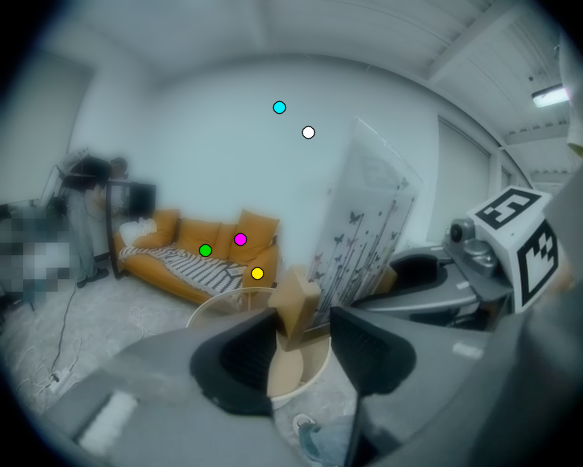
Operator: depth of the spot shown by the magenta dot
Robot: About 1.23 m.
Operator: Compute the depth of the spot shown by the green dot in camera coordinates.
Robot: About 1.20 m.
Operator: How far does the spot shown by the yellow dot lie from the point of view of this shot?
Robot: About 0.83 m.
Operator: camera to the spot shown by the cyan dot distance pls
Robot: About 1.13 m.
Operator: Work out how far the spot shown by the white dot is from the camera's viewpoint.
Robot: About 1.15 m.
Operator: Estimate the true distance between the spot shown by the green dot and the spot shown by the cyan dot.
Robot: About 1.51 m.
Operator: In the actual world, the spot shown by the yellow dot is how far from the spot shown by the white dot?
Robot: About 1.24 m.
